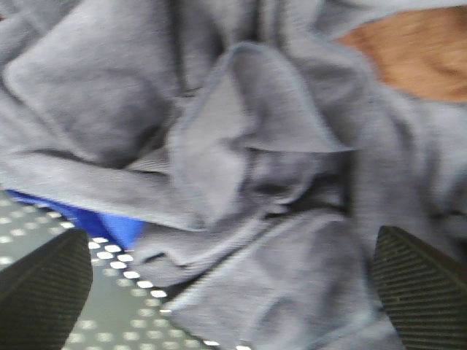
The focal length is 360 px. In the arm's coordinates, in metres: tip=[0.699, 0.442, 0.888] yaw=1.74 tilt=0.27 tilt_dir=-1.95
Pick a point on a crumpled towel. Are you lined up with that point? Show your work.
Crumpled towel: at (240, 146)
Spot straight below the gripper: (268, 175)
Offset right in the image ≈ -0.014 m
Offset up in the image ≈ 0.021 m
Image right, in the arm's axes = (cos(yaw), sin(yaw)) = (cos(1.74), sin(1.74)) = (-0.168, 0.986)
Image up, in the arm's axes = (-sin(yaw), cos(yaw)) = (-0.986, -0.168)
Move = offset right × image right + offset up × image up = -0.014 × (-0.168, 0.986) + 0.021 × (-0.986, -0.168) = (-0.018, -0.017) m
New position = tip + move = (0.699, 0.442) + (-0.018, -0.017) = (0.681, 0.425) m
Distance to move = √((-0.018)² + (-0.017)²) = 0.025 m
Lined up (within 0.02 m)? 0.025 ≥ 0.02, so no
